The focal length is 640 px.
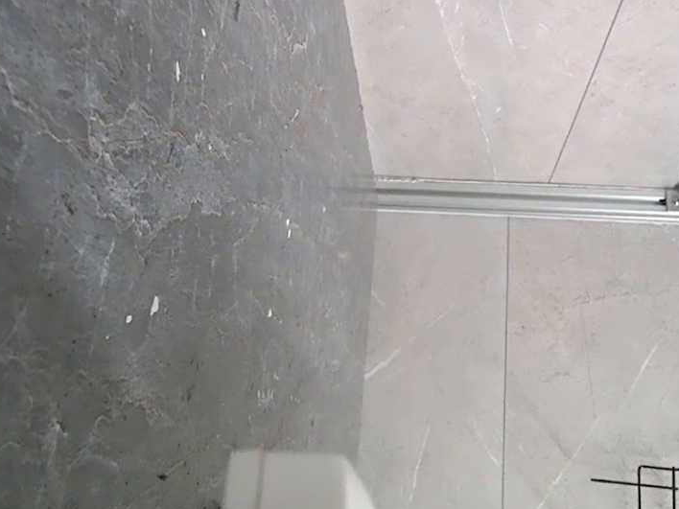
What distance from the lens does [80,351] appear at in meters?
0.156

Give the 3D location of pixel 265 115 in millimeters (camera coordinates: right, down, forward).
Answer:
(-35, -61, 302)

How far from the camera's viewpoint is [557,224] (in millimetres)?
894

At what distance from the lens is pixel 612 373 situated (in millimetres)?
829

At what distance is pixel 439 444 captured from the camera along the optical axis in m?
0.831

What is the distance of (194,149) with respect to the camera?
21.9 centimetres

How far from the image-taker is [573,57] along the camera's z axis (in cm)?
61.5

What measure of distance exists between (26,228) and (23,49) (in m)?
0.034

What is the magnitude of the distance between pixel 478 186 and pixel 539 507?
1.289 ft

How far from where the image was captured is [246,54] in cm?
27.3

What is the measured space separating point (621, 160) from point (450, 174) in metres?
0.210

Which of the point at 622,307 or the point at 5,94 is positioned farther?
the point at 622,307

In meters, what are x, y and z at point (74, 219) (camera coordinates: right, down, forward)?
(-0.063, -0.008, 0.151)

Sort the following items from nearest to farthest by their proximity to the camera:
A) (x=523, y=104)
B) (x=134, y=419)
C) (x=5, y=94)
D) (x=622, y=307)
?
(x=5, y=94), (x=134, y=419), (x=523, y=104), (x=622, y=307)

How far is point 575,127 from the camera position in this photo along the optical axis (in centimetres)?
73.0

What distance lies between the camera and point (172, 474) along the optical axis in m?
0.215

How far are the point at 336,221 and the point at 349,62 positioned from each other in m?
0.132

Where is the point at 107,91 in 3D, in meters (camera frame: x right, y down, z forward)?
(-0.059, -0.039, 0.162)

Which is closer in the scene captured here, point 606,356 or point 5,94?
point 5,94

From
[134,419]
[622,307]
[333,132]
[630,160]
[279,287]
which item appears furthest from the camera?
[622,307]

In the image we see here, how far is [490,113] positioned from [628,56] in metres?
0.156

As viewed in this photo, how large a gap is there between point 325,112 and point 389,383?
19.11 inches

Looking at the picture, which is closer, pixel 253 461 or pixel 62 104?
pixel 253 461
